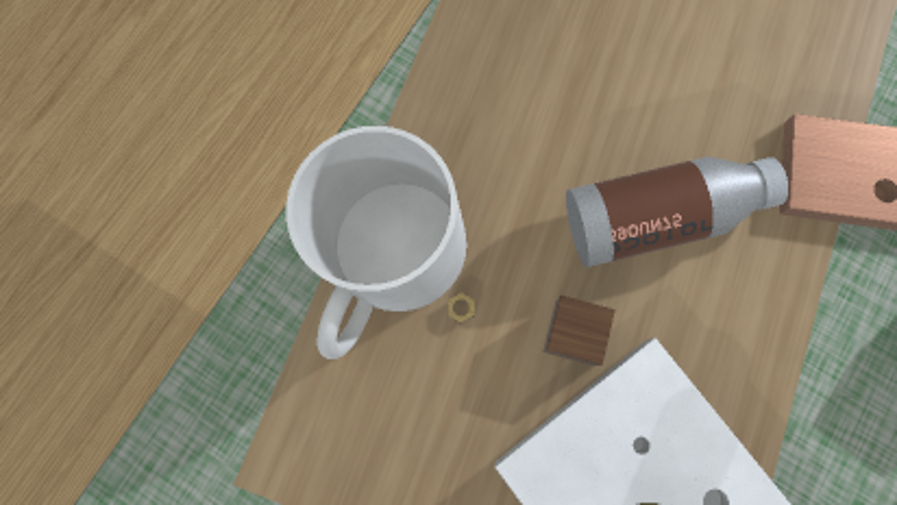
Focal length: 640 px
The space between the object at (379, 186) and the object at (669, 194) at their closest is 6.7 cm.
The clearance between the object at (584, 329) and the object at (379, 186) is 6.3 cm.
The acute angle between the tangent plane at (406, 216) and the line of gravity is 90 degrees.
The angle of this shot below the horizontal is 78 degrees.
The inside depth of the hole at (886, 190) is 1.5 cm.
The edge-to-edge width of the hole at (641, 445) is 1.0 cm.
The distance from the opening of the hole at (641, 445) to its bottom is 1.6 cm.
